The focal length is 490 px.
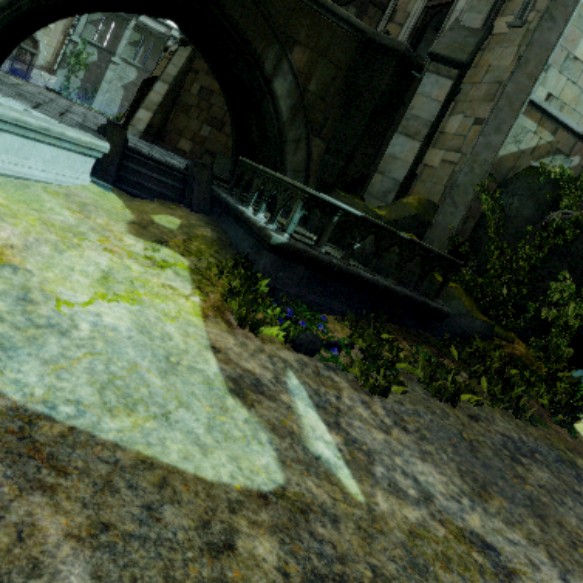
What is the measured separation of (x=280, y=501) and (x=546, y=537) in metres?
3.40

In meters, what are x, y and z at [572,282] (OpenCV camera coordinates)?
(5.94, -0.32, 11.38)

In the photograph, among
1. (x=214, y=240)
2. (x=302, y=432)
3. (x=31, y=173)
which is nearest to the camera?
(x=302, y=432)

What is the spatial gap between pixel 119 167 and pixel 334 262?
5337 millimetres

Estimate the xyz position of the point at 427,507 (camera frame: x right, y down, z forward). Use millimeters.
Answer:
(1255, 2010, 5255)

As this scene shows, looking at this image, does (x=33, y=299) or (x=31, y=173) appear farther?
(x=31, y=173)

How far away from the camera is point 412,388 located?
7.71 m

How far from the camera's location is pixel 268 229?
8245mm

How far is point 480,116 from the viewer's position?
11947 mm

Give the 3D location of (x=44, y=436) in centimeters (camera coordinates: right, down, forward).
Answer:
(-165, 94, 329)

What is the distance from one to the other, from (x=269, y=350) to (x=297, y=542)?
293cm

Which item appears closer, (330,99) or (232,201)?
(232,201)

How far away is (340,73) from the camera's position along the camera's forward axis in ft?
37.7

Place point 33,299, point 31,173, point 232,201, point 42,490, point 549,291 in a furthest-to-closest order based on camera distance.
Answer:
point 549,291, point 232,201, point 31,173, point 33,299, point 42,490

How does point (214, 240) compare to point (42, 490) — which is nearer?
point (42, 490)

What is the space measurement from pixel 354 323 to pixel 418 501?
3.69 meters

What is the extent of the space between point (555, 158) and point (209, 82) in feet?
39.0

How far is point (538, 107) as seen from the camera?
1089 centimetres

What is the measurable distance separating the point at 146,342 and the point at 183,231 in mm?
4305

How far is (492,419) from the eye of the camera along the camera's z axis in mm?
8130

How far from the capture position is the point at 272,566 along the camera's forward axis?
135 inches

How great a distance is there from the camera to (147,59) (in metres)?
41.7

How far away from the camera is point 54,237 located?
20.2ft
